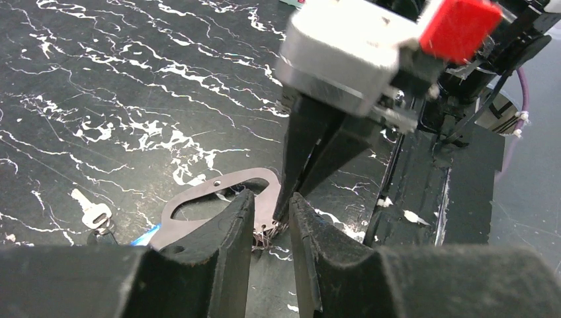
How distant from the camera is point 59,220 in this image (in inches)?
11.00

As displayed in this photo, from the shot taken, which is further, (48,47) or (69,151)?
(48,47)

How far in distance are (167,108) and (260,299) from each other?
25.0 cm

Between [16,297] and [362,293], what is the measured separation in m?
0.04

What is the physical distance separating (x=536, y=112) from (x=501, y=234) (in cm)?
23.2

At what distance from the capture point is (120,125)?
0.34m

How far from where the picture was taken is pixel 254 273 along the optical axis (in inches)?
10.72

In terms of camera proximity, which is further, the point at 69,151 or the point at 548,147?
the point at 548,147

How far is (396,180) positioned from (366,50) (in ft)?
0.91

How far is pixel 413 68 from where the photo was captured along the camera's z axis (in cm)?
10.4

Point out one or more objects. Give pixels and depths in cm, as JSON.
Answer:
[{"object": "black strip", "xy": [456, 173], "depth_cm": 35.2}]

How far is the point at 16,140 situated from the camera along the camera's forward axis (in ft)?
1.05

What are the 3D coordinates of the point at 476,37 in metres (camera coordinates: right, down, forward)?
(0.067, -0.041, 0.094)

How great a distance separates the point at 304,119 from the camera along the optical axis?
159mm

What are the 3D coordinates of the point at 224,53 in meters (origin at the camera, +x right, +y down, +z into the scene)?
(-0.075, -0.159, 0.422)

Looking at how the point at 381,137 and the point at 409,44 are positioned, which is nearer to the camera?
the point at 409,44

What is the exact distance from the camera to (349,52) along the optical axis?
0.10 meters

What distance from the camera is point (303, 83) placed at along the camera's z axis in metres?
0.11
